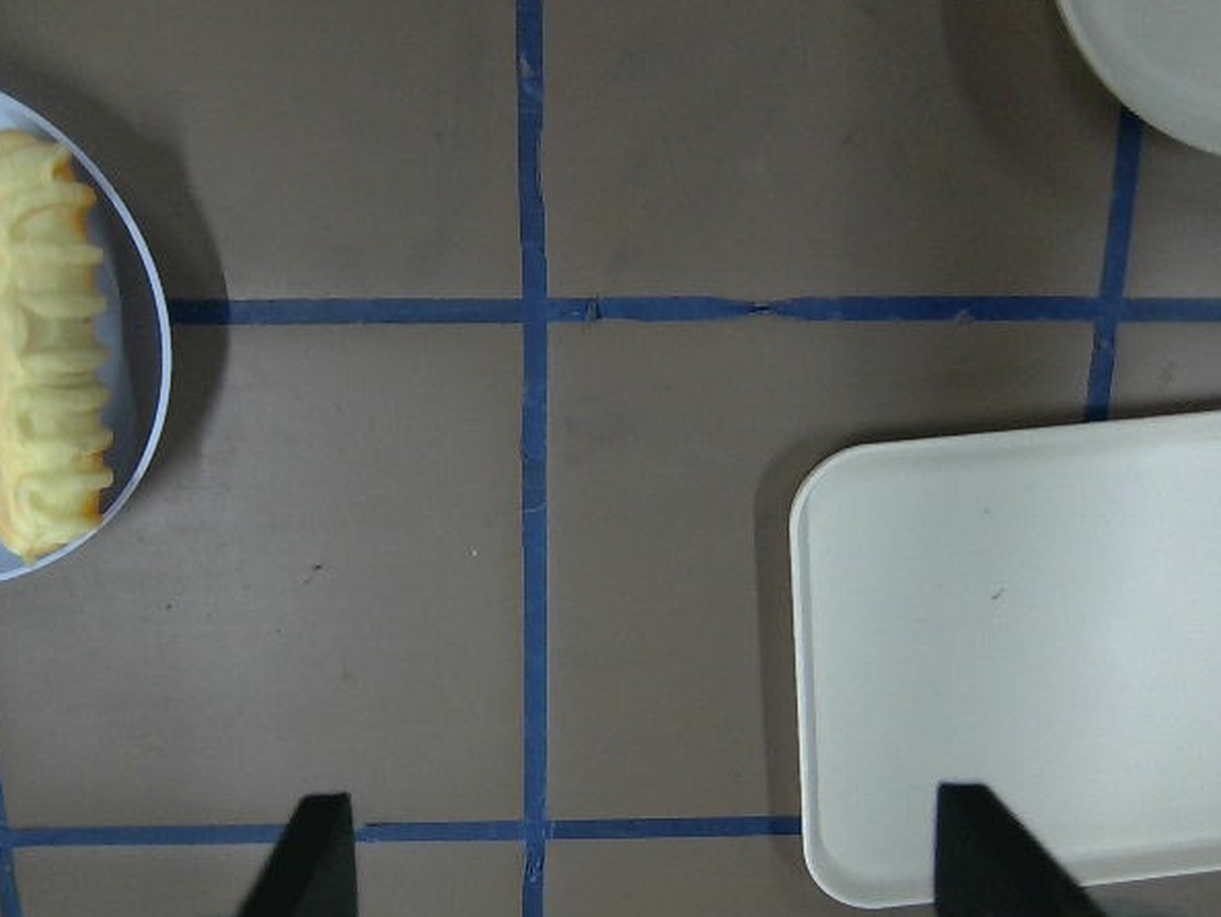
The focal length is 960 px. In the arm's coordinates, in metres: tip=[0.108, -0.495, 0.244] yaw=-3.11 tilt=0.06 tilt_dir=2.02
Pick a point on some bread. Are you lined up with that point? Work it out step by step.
Bread: at (21, 258)
Where the gripper would land: (581, 503)
Error right in the picture ≈ -0.187 m
Error up in the picture ≈ 0.102 m
Picture right, in the arm's axes = (cos(yaw), sin(yaw)) = (cos(-3.11), sin(-3.11)) = (-1.000, -0.032)
Picture up, in the arm's axes = (-sin(yaw), cos(yaw)) = (0.032, -1.000)
Move = error right × picture right + error up × picture up = -0.187 × (-1.000, -0.032) + 0.102 × (0.032, -1.000) = (0.190, -0.096) m
New position = tip + move = (0.108, -0.495) + (0.190, -0.096) = (0.298, -0.591) m
Distance to move = √(0.190² + (-0.096)²) = 0.213 m
Lined up (within 0.02 m)? 0.213 ≥ 0.02, so no
